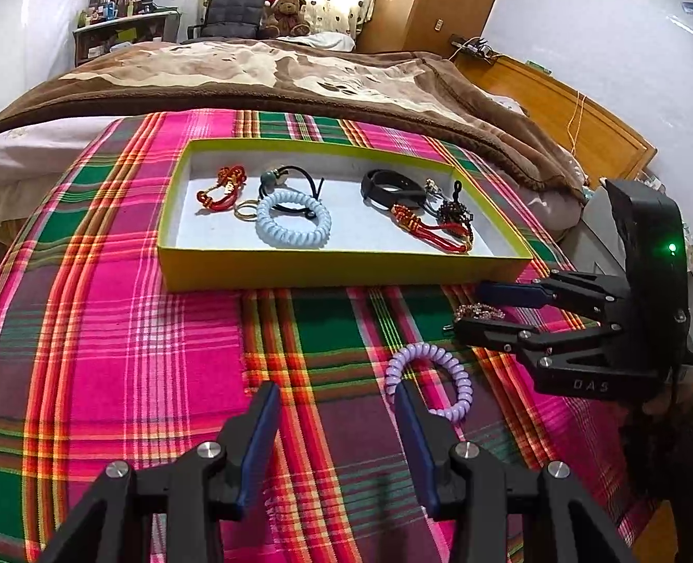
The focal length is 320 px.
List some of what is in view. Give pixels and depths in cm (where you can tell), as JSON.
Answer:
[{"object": "shallow yellow-green box", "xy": [341, 265], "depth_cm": 18.6}, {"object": "pale blue coil band", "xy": [293, 219]}, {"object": "plaid cloth", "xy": [95, 343], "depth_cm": 13.0}]

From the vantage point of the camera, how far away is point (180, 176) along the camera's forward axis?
207 mm

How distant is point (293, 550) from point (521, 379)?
0.178 m

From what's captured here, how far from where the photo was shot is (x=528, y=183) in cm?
71.9

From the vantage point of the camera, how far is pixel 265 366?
15.4cm

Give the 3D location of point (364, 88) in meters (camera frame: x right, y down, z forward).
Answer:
(0.069, -0.672, 0.967)

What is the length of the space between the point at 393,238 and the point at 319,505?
19.7 centimetres

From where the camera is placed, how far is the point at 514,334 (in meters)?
0.172

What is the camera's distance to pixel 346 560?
0.096 meters

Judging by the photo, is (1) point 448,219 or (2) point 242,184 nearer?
(2) point 242,184

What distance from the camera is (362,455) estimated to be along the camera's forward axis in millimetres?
135

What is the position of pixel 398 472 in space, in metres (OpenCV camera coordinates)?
(0.026, 0.090, 0.132)

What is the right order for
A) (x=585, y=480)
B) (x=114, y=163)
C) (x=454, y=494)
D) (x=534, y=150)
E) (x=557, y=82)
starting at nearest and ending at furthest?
(x=454, y=494)
(x=585, y=480)
(x=114, y=163)
(x=534, y=150)
(x=557, y=82)

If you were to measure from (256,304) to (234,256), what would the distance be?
0.033 m

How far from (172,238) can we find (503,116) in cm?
117.8

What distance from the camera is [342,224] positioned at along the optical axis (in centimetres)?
24.7

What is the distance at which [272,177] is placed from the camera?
25.5 centimetres

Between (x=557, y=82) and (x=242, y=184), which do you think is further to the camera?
(x=557, y=82)
